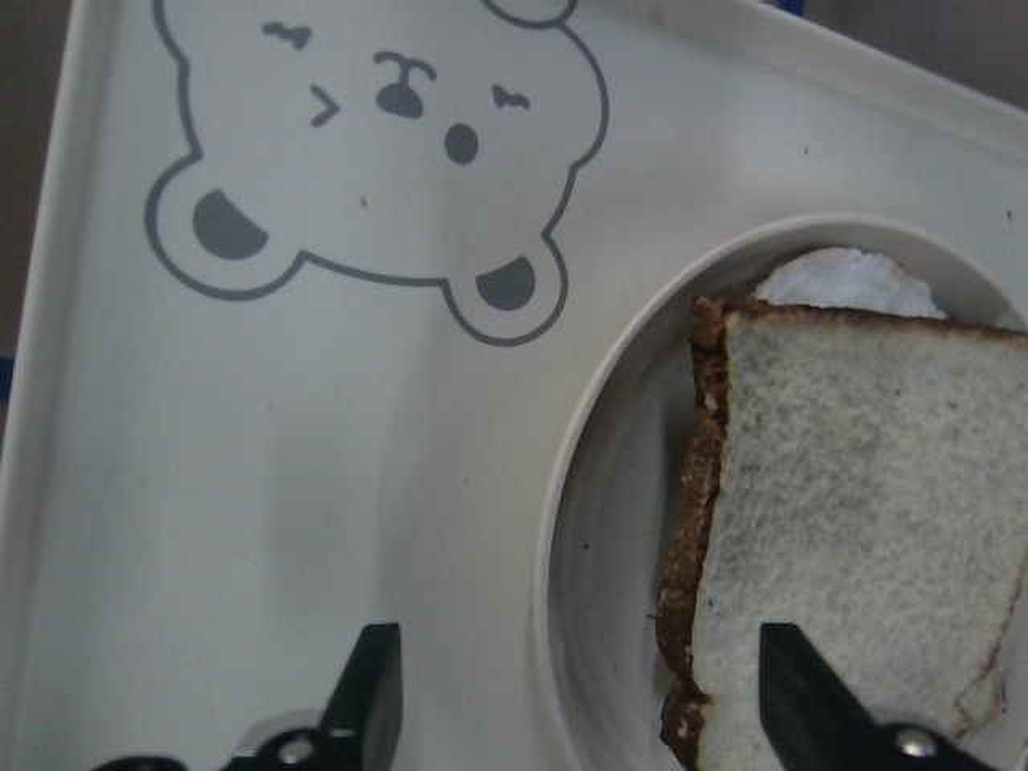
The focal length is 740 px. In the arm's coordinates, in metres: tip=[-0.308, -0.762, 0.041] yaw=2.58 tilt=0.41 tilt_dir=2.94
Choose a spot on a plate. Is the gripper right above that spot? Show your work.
Plate: at (612, 509)
Spot straight below the gripper: (506, 608)
Error right in the image ≈ 0.032 m
Error up in the image ≈ 0.024 m
Image right, in the arm's axes = (cos(yaw), sin(yaw)) = (cos(2.58), sin(2.58)) = (-0.846, 0.533)
Image up, in the arm's axes = (-sin(yaw), cos(yaw)) = (-0.533, -0.846)
Move = error right × image right + error up × image up = 0.032 × (-0.846, 0.533) + 0.024 × (-0.533, -0.846) = (-0.040, -0.003) m
Goal = tip + move = (-0.308, -0.762) + (-0.040, -0.003) = (-0.348, -0.765) m
Length of the move = √((-0.040)² + (-0.003)²) = 0.040 m
Lined up (within 0.02 m)? 0.040 ≥ 0.02, so no
